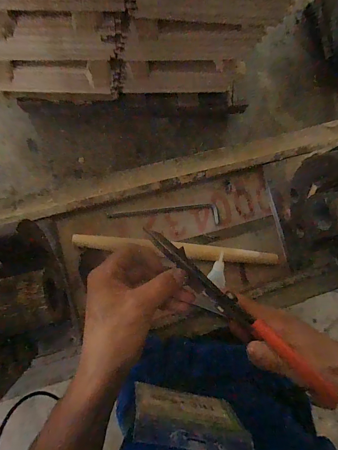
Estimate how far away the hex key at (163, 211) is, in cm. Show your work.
Edge pixels: (107, 214), (219, 220)
Actual size ≈ 18.9 cm
Apparent size = √((219 − 107)² + (220 − 214)²) = 112 px
Focal length ≈ 280 px
Depth = focal length × actual size / apparent size = 280 × 18.9 / 112 = 47.2 cm
